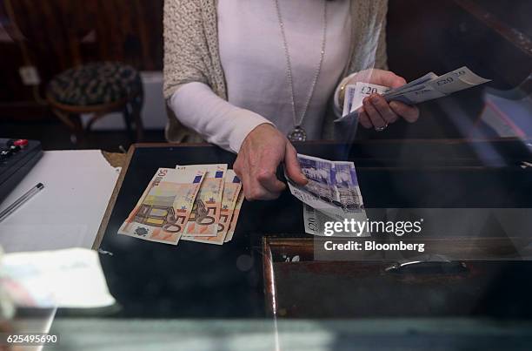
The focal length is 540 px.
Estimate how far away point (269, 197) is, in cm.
69.8
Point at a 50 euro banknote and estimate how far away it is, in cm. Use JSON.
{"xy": [165, 205], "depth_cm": 70.6}
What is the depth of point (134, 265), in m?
0.622
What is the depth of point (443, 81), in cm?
63.2
